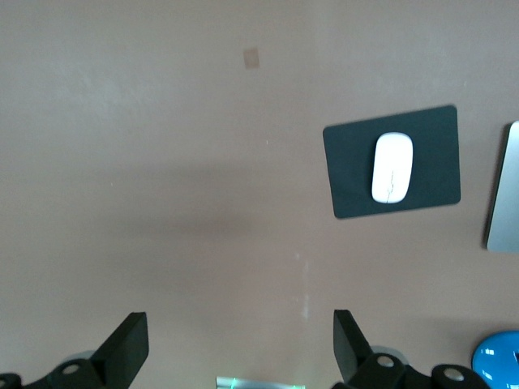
For my lab report, what is the width of the mouse at (x=393, y=149) (inches)?

2.3 in

how long the mouse at (x=393, y=149) is (inches)?

4.5 in

depth of the mouse at (x=393, y=149)
I need it in inches.

19.4 in

